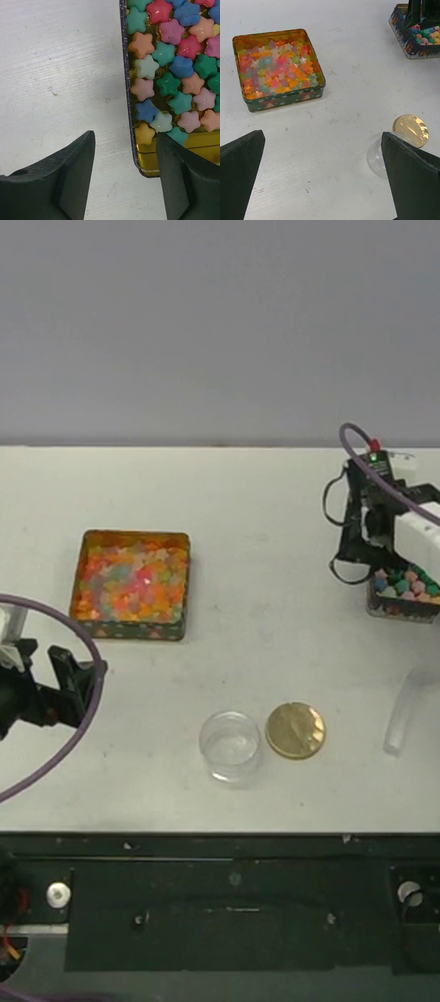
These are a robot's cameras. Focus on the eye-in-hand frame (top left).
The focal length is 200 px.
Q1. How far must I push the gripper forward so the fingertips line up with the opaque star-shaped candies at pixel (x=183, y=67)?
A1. about 6.9 centimetres

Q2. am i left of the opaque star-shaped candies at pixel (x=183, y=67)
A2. yes

